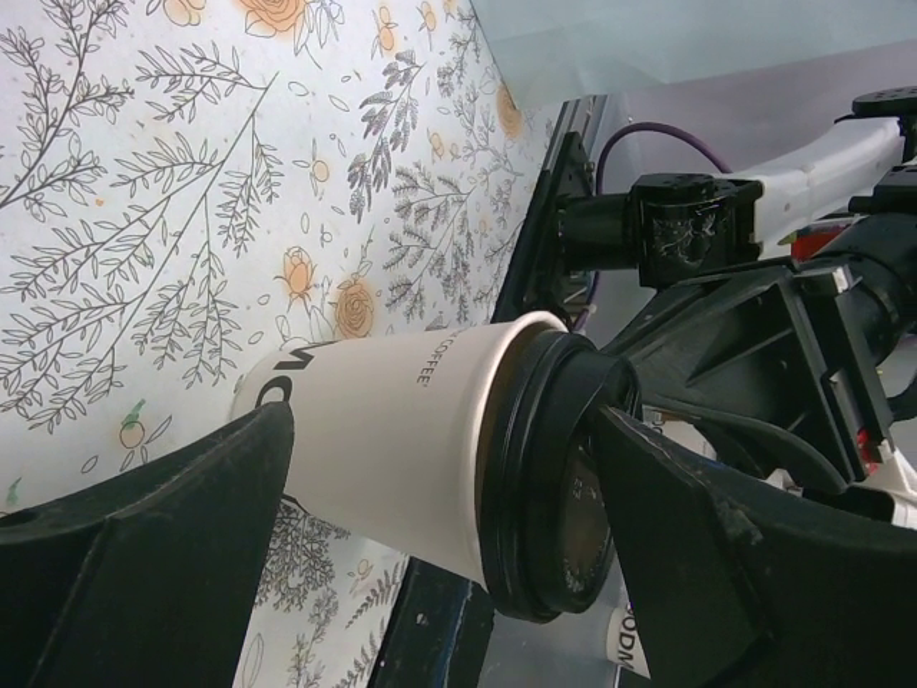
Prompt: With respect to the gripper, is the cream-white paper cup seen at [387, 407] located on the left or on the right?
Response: left

